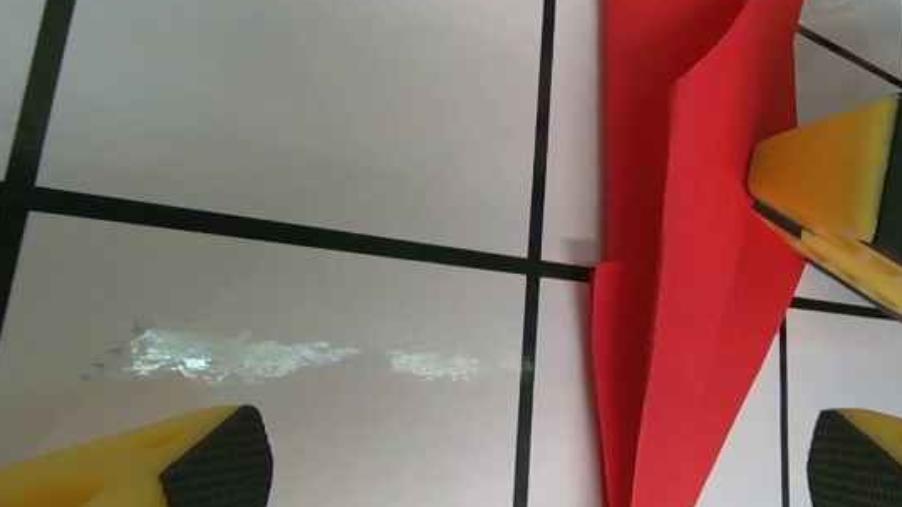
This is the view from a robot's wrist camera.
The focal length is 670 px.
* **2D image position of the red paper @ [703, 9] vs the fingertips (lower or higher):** Higher
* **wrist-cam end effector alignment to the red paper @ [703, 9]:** Right 52 mm, up 33 mm
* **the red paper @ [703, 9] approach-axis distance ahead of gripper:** 142 mm
